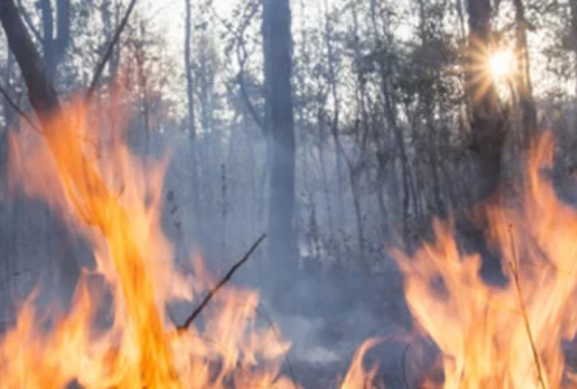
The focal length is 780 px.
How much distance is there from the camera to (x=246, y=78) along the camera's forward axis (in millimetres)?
37917

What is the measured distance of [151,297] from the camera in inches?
174

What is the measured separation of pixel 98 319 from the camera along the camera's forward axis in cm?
1556

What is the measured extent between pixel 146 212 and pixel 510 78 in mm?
16298

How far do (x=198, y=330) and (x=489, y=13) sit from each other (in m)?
6.74

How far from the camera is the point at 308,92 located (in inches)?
1366

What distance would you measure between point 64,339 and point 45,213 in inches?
983

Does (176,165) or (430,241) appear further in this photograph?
(176,165)

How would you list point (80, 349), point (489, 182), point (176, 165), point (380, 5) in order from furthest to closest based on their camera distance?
point (176, 165) → point (380, 5) → point (489, 182) → point (80, 349)

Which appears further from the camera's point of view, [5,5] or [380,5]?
[380,5]

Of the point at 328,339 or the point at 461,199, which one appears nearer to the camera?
the point at 328,339

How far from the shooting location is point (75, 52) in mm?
28213

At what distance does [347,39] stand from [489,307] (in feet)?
97.0

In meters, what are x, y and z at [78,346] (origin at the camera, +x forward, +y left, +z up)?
(4.64, 1.21, -0.88)

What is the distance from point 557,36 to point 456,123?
776 centimetres

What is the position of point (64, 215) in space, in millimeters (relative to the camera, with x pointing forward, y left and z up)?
(16083, 4436, -431)

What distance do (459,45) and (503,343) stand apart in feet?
45.2

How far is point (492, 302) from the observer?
4.73 metres

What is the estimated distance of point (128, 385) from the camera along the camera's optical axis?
13.3ft

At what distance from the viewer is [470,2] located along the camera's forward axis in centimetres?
1191

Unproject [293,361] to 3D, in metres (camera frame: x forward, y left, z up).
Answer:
(10.69, -0.07, -2.30)

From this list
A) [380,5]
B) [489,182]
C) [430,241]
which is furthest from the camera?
[380,5]

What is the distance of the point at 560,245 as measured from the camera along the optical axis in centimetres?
779
